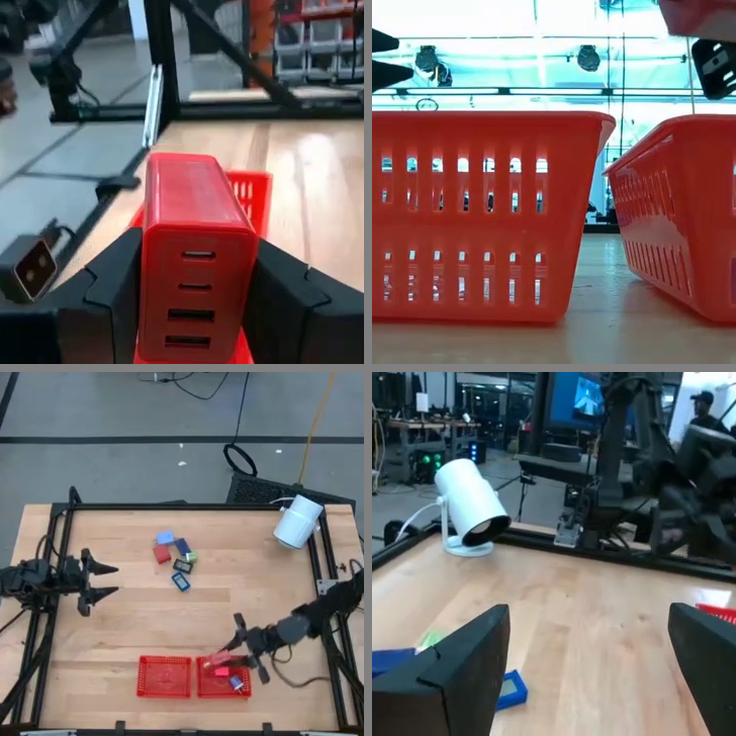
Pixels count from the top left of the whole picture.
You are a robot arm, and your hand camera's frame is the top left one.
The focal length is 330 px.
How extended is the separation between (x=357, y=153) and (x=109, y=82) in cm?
343.3

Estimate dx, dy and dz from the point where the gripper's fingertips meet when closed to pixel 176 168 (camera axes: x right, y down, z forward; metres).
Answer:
(-0.003, -0.024, 0.002)

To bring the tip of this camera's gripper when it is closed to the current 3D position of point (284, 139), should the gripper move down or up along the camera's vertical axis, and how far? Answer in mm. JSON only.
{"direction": "up", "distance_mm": 85}

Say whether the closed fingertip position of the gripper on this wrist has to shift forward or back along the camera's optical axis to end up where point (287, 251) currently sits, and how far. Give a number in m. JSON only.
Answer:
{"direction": "forward", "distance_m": 0.209}

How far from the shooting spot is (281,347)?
0.233ft

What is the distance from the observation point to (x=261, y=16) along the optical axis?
2248mm

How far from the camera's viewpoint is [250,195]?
1.116 ft

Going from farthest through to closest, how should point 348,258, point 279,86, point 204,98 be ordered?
1. point 204,98
2. point 279,86
3. point 348,258

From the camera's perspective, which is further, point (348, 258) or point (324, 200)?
point (324, 200)

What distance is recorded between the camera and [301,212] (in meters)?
0.366

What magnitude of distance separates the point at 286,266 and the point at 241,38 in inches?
101.65

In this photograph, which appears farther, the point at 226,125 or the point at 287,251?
the point at 226,125

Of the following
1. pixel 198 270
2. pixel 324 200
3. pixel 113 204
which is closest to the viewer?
pixel 198 270

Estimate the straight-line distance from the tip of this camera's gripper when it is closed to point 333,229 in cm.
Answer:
27.5

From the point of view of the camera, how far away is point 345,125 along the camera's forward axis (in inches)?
21.20

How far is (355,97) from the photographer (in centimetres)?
58.1

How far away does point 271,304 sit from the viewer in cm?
7.5

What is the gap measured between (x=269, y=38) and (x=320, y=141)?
2053 millimetres

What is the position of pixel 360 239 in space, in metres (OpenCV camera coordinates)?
(0.167, 0.054, 0.324)

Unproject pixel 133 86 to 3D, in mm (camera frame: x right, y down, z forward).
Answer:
(-516, -1015, 3457)

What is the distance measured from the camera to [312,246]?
32.1 cm

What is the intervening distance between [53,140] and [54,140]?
0.011m

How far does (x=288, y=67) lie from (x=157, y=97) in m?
1.917

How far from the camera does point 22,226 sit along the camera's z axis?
5.578ft

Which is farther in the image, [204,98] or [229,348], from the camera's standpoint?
[204,98]

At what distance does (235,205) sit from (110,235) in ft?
0.957

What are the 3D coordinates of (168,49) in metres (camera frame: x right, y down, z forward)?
(-0.025, -0.229, 0.566)
